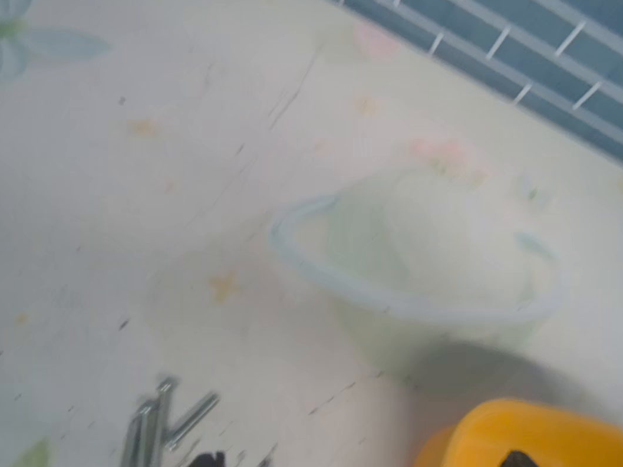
What's the lateral misalignment of the box @ column 571, row 442 relative to the jaws? Reply in plain English. I'd say 13.7 cm right.
How far forward, along the gripper's axis, is the box @ column 571, row 442 from the tips of the jaws? Reply in plain English. Roughly 10.9 cm.
